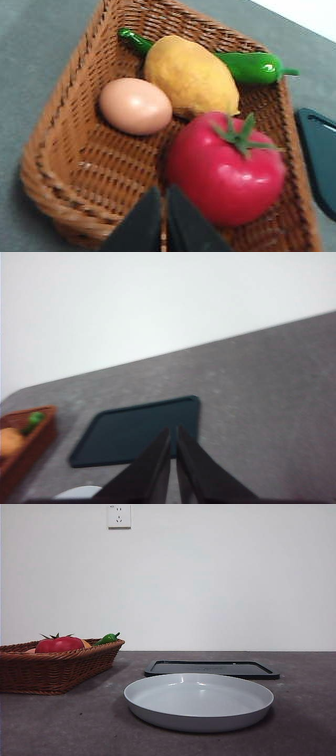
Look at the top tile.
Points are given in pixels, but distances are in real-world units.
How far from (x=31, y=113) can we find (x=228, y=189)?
0.16m

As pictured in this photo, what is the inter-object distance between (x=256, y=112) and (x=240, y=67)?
1.80 inches

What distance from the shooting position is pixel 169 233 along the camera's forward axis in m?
0.11

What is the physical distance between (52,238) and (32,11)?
24.4 centimetres

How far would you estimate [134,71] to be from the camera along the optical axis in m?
0.43

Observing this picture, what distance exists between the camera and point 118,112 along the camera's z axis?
0.34 meters

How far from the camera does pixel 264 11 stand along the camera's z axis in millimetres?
747

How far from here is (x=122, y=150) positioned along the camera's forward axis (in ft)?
1.15

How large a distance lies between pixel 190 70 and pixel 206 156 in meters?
0.10

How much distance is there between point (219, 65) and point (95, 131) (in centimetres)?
12.0

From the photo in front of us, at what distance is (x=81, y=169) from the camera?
318mm

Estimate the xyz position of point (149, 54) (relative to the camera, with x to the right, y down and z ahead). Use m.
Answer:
(-0.016, -0.062, 0.388)

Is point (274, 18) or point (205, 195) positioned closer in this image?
point (205, 195)

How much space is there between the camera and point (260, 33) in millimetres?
673

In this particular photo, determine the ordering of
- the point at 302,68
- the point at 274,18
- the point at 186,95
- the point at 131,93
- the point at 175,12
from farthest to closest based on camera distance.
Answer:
the point at 274,18
the point at 302,68
the point at 175,12
the point at 186,95
the point at 131,93

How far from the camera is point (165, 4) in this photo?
44.9cm

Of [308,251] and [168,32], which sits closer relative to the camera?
[308,251]

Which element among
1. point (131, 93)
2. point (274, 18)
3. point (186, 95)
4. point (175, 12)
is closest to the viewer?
point (131, 93)

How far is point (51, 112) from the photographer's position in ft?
0.88

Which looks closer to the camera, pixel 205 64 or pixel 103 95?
pixel 103 95

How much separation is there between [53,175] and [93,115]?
116 mm

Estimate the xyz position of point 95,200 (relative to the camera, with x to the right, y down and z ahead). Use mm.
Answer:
(-48, 50, 306)

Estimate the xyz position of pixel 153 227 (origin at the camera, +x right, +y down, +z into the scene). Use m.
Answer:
(-0.003, 0.022, 0.100)
